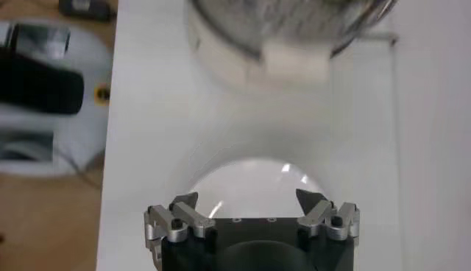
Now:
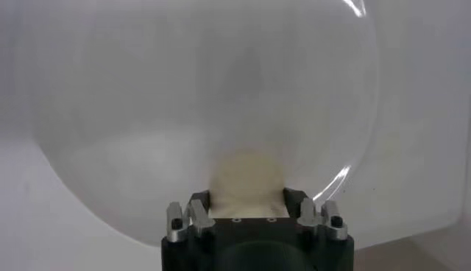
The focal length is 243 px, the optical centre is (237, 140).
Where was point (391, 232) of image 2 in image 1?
out of view
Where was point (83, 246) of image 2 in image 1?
out of view
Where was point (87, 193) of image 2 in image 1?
out of view
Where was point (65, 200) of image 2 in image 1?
out of view
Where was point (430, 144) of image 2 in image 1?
out of view
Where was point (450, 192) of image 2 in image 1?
out of view
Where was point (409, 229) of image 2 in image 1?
out of view
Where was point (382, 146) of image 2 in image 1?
out of view
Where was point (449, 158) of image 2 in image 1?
out of view
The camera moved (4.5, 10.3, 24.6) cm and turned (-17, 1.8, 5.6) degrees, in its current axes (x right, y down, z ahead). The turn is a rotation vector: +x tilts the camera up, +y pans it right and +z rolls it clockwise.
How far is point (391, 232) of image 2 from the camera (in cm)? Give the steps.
In image 1: out of view, so can't triangulate
Depth by eye ≈ 30.3 cm
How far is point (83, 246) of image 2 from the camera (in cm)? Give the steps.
In image 1: out of view, so can't triangulate
Depth by eye ≈ 22.4 cm
